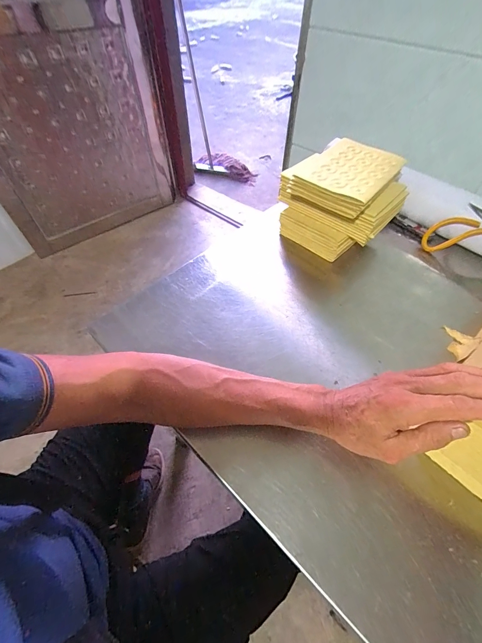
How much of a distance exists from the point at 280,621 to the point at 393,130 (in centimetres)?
136.7

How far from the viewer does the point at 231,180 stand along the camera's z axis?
2.104 meters

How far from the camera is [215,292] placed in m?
0.474

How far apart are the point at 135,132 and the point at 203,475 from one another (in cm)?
153.3

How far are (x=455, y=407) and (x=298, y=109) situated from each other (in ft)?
3.645

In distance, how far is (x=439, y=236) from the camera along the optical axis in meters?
0.557

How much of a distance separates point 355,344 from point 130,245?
1.459m

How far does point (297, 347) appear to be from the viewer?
16.33 inches

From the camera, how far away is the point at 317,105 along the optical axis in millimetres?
961

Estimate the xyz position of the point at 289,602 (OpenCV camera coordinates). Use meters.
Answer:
(0.121, 0.704, 0.716)

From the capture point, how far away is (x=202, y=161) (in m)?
2.177

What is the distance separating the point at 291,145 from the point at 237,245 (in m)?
0.693

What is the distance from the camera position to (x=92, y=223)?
59.62 inches

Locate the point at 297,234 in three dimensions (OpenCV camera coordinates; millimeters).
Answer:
(107, -163, 535)

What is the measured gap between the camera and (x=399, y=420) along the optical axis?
0.254m

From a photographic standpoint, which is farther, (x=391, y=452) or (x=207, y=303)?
(x=207, y=303)

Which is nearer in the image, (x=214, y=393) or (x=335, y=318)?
(x=214, y=393)

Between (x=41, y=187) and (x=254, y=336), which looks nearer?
(x=254, y=336)

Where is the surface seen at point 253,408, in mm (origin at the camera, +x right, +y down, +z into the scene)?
(13, 95, 311)

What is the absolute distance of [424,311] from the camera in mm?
463

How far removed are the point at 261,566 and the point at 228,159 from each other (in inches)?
91.99

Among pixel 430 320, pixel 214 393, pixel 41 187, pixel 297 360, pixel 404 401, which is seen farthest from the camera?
pixel 41 187

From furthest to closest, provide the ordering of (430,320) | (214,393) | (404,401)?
1. (430,320)
2. (214,393)
3. (404,401)
